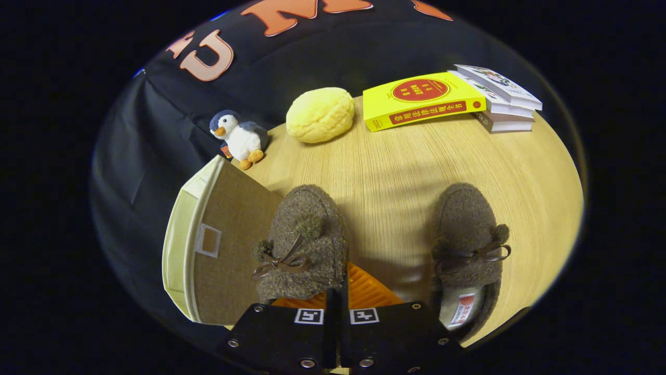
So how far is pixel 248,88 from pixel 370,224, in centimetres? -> 72.9 centimeters
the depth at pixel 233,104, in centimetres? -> It's about 57.7 centimeters away.
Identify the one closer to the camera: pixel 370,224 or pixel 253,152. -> Pixel 370,224.
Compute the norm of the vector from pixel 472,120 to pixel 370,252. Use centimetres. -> ~36.0 centimeters
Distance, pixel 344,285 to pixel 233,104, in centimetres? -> The distance is about 87.9 centimeters.
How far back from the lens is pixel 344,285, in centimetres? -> 10.0 centimeters.
